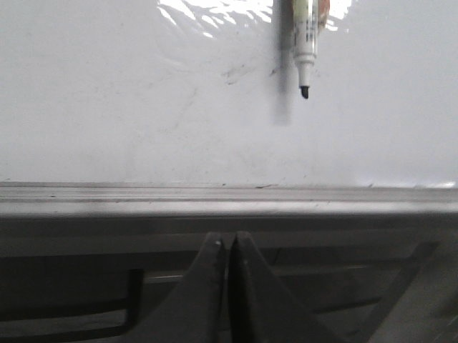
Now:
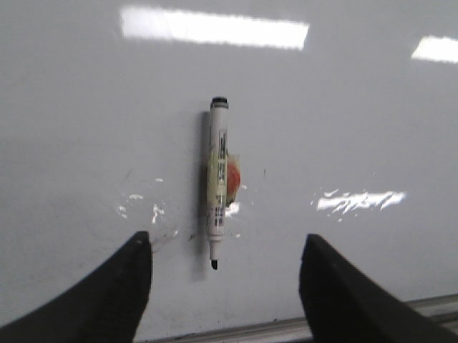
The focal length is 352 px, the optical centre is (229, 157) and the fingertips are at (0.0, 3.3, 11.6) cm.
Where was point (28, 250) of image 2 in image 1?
[92, 58]
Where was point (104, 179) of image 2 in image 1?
out of view
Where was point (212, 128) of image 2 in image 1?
out of view
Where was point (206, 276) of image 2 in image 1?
[290, 120]
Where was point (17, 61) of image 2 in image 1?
out of view
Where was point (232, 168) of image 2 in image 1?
out of view
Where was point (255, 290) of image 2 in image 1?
[347, 145]
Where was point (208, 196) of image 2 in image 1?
[295, 8]
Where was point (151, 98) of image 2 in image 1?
out of view
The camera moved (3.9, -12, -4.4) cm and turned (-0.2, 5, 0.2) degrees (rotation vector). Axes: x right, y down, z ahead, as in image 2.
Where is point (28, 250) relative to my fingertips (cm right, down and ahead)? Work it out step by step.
Match in image 1: (92, 58)
Lens distortion: small
Without the rotation = (92, 58) rotated by (0.2, -5, -0.2) degrees = (55, 53)
Parallax in y = 53 − 250 = -197 px
Pixels from centre = 53 − 157 = -104 px
Depth = (focal length × move down − pixels from centre × move ahead) ÷ parallax = (352 × (-12) − (-104) × (-4.4)) ÷ (-197) = (-4224 − 457.6) ÷ (-197) = -4681.6 ÷ (-197) = 23.8 cm
Right of the camera ≈ -13.4 cm
Down from the camera ≈ 6.2 cm
Offset = (right, down, depth) − fingertips = (-13.4, 6.2, 23.8) − (0.0, 3.3, 11.6) = (-13.4, 2.9, 12.2) cm
Between the fingers? no
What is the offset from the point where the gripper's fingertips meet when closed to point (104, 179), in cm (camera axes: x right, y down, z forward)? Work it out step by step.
Match in image 1: out of view, so can't triangulate
Estimated depth ≈ 26.0 cm
Right of the camera = (x − centre x) × depth ÷ focal length = (104 − 229) × 26.0 ÷ 352 = -9.2 cm
Down from the camera = (y − centre y) × depth ÷ focal length = (179 − 157) × 26.0 ÷ 352 = 1.6 cm
Offset = (right, down, depth) − fingertips = (-9.2, 1.6, 26.0) − (0.0, 3.3, 11.6) = (-9.2, -1.7, 14.4) cm
Between the fingers? no
